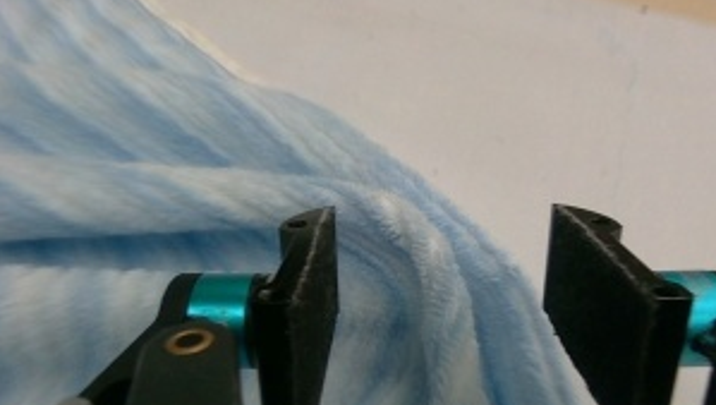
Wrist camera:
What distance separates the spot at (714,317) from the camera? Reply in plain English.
About 7 centimetres from the camera.
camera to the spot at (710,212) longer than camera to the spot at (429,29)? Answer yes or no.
no
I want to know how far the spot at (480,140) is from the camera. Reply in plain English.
Looks like 19 centimetres.
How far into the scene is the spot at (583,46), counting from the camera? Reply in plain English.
It's about 23 centimetres away.
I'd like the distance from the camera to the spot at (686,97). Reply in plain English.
Roughly 21 centimetres from the viewpoint.
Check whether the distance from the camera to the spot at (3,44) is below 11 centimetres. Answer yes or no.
no
